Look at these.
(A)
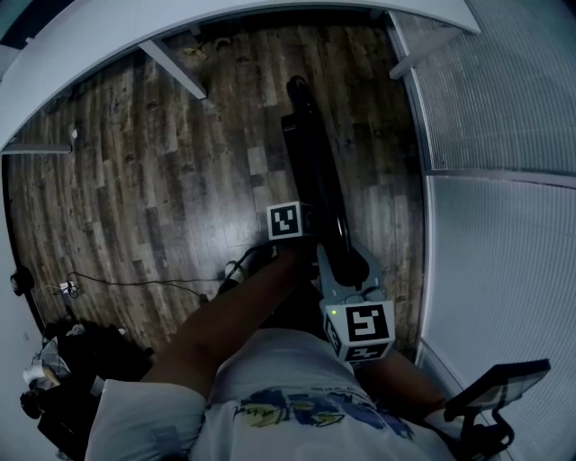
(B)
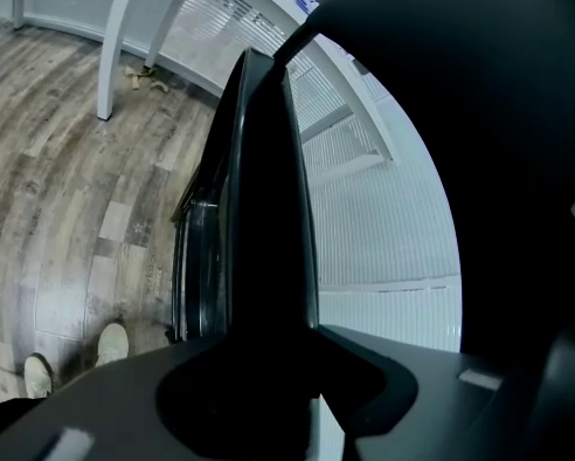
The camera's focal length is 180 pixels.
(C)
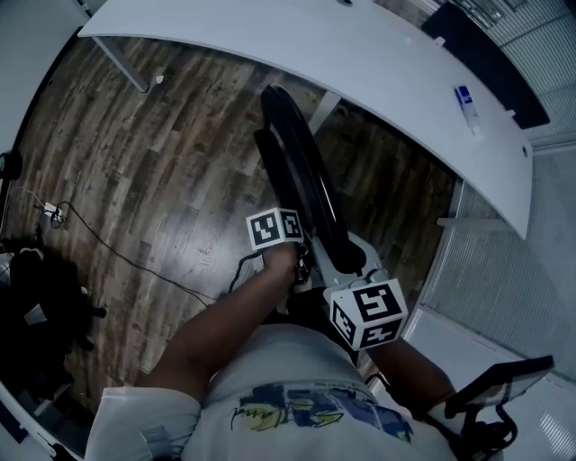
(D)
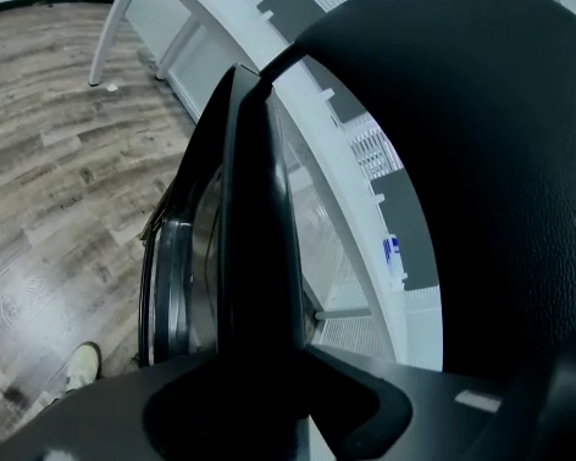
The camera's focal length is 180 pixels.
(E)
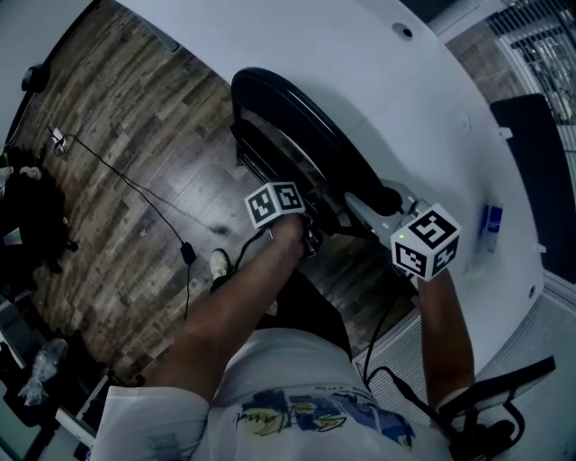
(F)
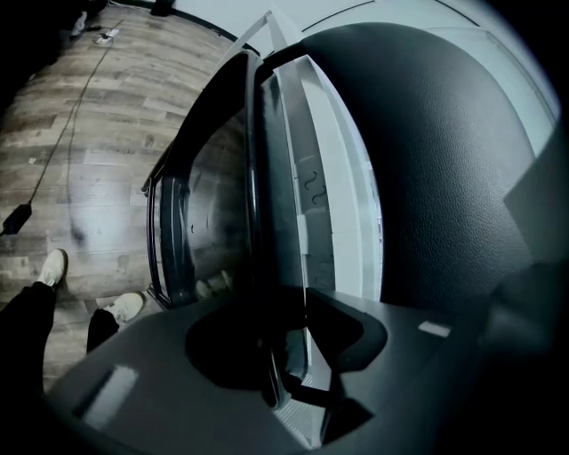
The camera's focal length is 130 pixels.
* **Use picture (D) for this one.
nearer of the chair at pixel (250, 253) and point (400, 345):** The chair at pixel (250, 253).
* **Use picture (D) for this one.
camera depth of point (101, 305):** 44.3 centimeters.
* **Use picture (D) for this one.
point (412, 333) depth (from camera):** 102.5 centimeters.
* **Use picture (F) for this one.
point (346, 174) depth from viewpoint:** 11.4 centimeters.
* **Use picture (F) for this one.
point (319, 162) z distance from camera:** 13.1 centimeters.
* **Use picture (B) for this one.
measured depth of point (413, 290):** 62.6 centimeters.
